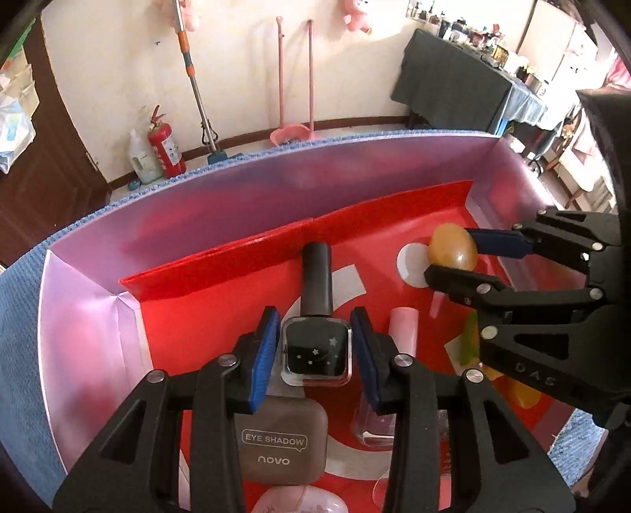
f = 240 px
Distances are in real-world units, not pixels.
- Determine the distance from pixel column 314, row 206 to pixel column 437, row 384.
- 10.1 centimetres
- Depth reading at pixel column 437, row 384?
- 6.6 centimetres
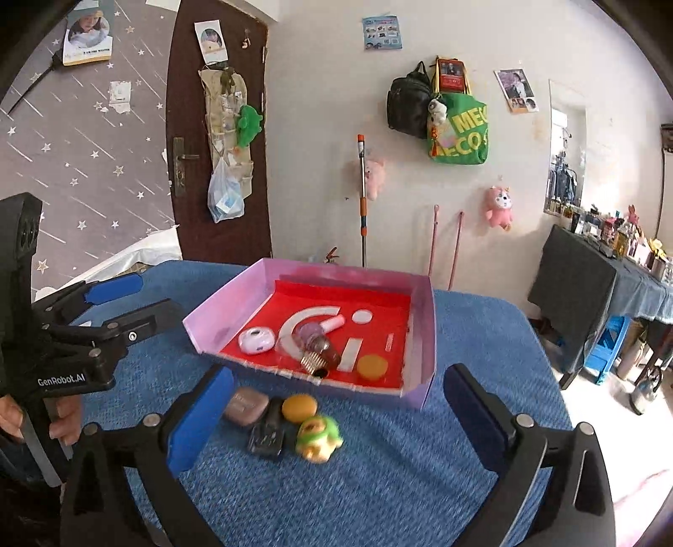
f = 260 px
- Determine the distance from pixel column 479, row 155 to pixel column 316, row 213.
- 100.3 centimetres
- Depth reading at pixel column 547, row 205?
- 107.9 centimetres
